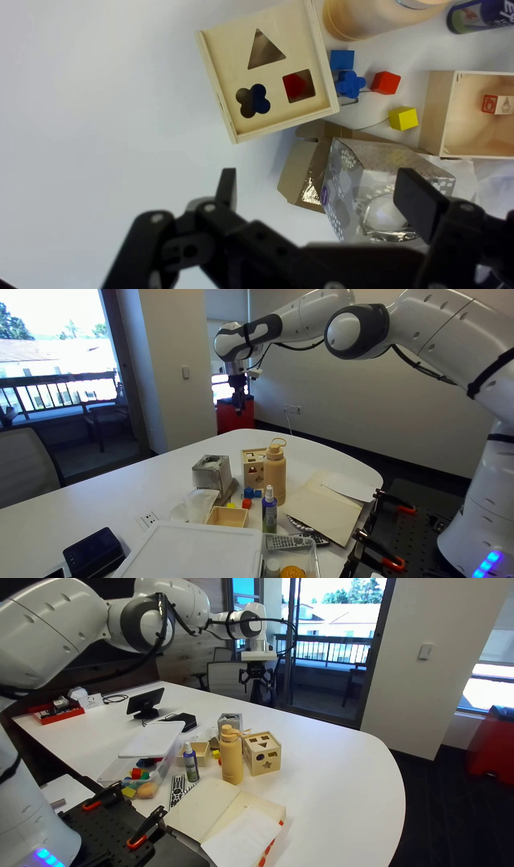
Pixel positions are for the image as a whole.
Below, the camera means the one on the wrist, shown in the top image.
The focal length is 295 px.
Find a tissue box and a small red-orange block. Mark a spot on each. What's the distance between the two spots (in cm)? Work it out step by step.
Tissue box: pixel (361, 192), depth ≈ 32.3 cm
Small red-orange block: pixel (386, 83), depth ≈ 45.9 cm
Difference across the image ≈ 17.3 cm
Depth difference = 45.9 − 32.3 = 13.6 cm
Total distance = √(difference across the image² + depth difference²) = √(17.3² + 13.6²) = 22.0 cm
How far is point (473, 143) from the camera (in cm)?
51.3
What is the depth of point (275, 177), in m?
0.53
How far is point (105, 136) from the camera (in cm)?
50.7
